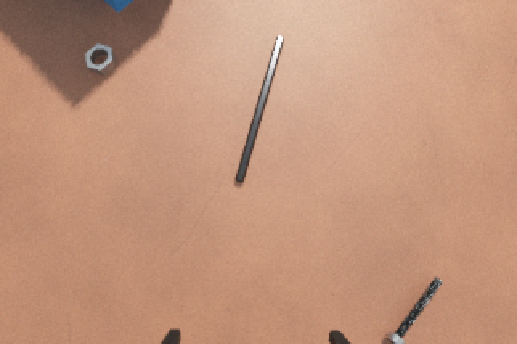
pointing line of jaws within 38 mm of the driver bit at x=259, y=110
no
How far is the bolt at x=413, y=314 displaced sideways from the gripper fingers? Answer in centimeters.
7.4 cm right
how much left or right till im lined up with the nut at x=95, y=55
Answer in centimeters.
7.5 cm left
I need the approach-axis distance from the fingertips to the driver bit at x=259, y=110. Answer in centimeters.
6.9 cm
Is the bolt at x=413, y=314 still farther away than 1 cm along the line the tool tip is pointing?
yes
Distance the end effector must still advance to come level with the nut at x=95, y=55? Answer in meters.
0.079 m
